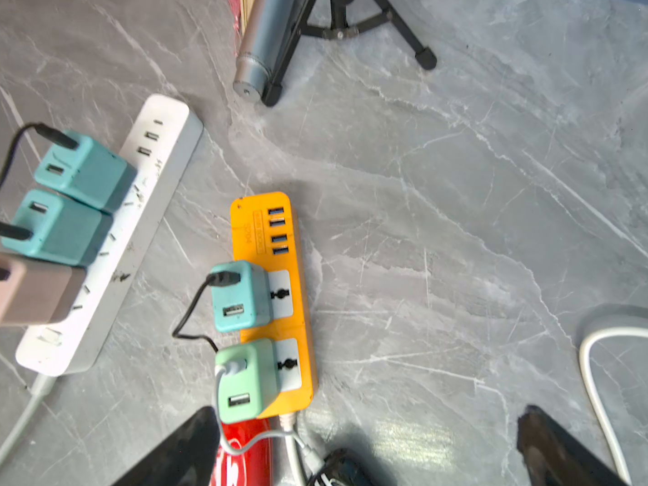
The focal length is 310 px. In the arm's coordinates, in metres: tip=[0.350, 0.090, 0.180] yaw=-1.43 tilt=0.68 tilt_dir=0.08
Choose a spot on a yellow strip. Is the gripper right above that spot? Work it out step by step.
Yellow strip: pixel (273, 227)
Going straight down, the gripper lands at: (360, 357)
Gap right in the image ≈ -0.073 m
Gap up in the image ≈ 0.097 m
Image right, in the arm's axes = (cos(yaw), sin(yaw)) = (cos(-1.43), sin(-1.43)) = (0.140, -0.990)
Image up, in the arm's axes = (-sin(yaw), cos(yaw)) = (0.990, 0.140)
Move = gap right · image right + gap up · image up = -0.073 · (0.140, -0.990) + 0.097 · (0.990, 0.140) = (0.086, 0.086) m
Goal = tip + move = (0.350, 0.090) + (0.086, 0.086) = (0.436, 0.176) m
Length of the move = √(0.086² + 0.086²) = 0.122 m
Lined up (within 0.02 m)? 0.122 ≥ 0.02, so no
